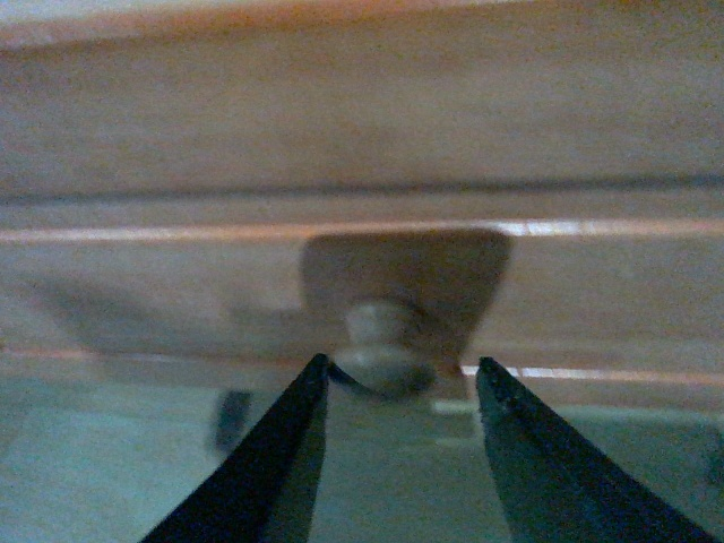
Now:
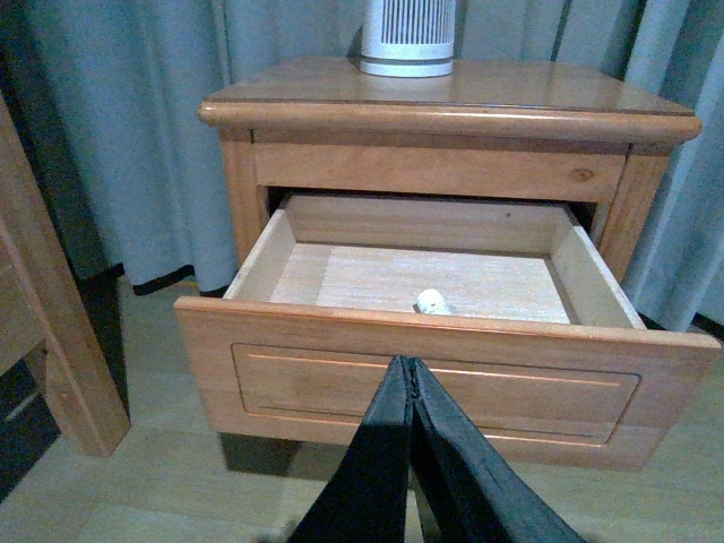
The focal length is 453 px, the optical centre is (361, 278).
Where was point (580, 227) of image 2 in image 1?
out of view
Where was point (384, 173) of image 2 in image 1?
out of view
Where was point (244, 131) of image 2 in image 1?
out of view
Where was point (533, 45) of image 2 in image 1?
out of view
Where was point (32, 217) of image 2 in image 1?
out of view
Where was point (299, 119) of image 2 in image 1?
out of view
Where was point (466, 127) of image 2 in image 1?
out of view
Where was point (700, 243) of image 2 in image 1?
out of view
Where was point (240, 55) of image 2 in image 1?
out of view
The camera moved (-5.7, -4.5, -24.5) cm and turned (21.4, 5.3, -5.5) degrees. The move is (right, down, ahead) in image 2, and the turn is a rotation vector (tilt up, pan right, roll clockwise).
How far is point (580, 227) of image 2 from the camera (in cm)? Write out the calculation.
In image 1: out of view, so can't triangulate
Estimated depth ~ 50.5 cm
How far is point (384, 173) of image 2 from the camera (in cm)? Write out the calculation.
In image 1: out of view, so can't triangulate
Estimated depth ~ 48.3 cm
